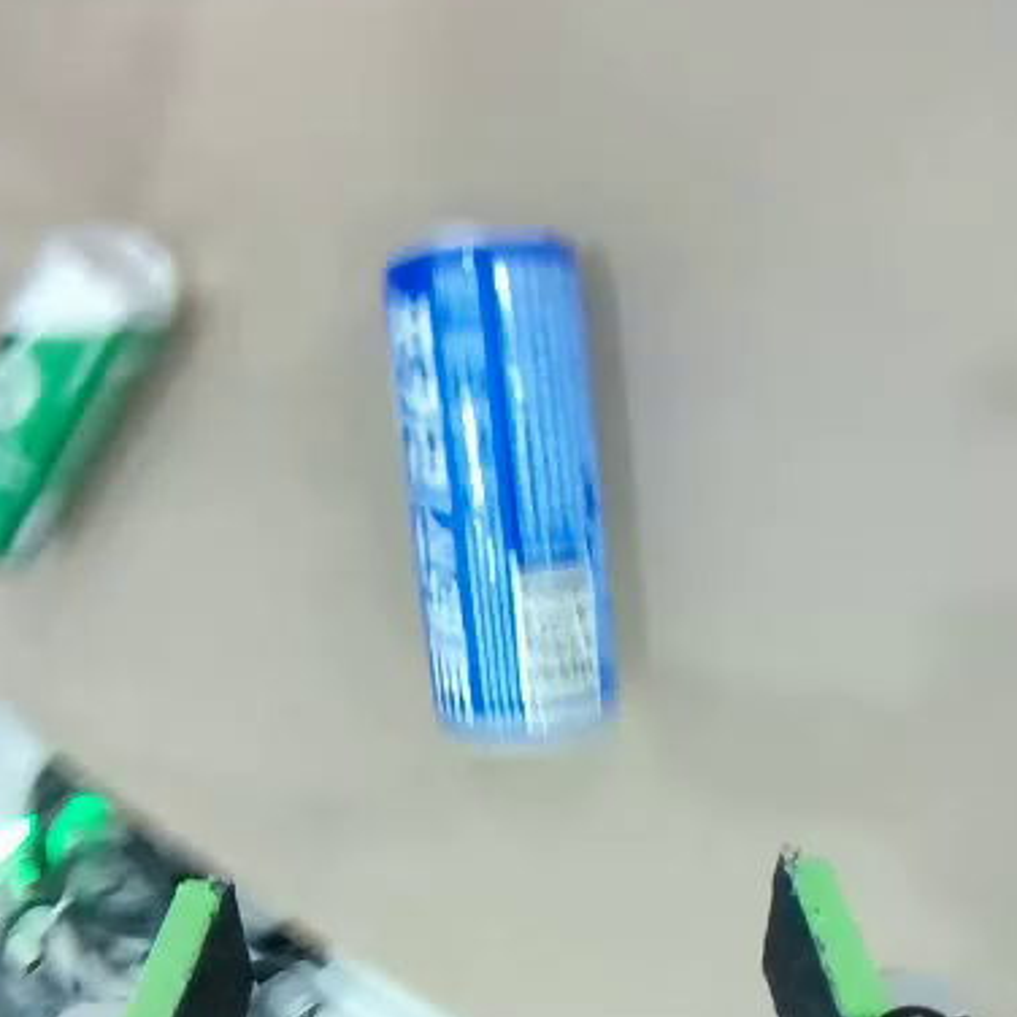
Can you estimate how wide the blue can actually is in millimeters?
The blue can measures 49 millimeters across.

From the image, estimate how long the blue can really is. [millimeters]
Measured end to end, the blue can is approximately 125 millimeters.

Find the depth of the blue can. [millimeters]
The distance from the camera to the blue can is 237 millimeters.

